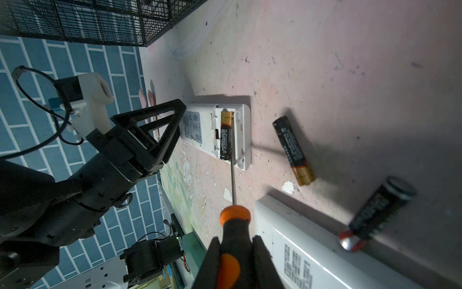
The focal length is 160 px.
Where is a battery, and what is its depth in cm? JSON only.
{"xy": [395, 193], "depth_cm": 6.6}
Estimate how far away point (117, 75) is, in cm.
52.8
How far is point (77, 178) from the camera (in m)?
0.178
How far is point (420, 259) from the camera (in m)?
0.070
